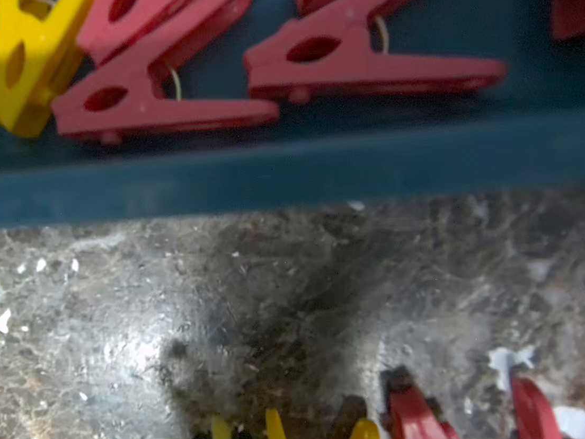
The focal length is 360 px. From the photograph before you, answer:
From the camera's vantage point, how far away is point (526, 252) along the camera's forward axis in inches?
4.25

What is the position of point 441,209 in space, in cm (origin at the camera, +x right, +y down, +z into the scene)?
(3.8, -0.2, 10.5)

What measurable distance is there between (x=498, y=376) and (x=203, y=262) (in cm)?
8.7

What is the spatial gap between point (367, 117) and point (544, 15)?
1.68 inches

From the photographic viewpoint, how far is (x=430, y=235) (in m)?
0.106

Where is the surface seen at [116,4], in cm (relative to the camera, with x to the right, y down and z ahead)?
(-4.2, -4.8, 8.1)

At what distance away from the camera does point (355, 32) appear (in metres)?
0.084

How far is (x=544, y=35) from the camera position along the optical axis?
0.318 feet

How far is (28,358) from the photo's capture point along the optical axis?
4.03 inches

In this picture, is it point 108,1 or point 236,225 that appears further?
point 236,225

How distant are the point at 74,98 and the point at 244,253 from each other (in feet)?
0.193

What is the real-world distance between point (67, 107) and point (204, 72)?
1.41 inches

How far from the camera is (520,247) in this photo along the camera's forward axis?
0.108 metres

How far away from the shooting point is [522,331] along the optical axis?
4.33 inches

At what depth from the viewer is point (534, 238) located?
0.108m

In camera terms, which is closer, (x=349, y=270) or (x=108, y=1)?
(x=108, y=1)

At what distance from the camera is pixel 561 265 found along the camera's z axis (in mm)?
109

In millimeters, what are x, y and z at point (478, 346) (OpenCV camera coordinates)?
(49, 33, 110)

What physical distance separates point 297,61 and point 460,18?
3.9cm

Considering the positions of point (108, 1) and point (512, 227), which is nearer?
point (108, 1)
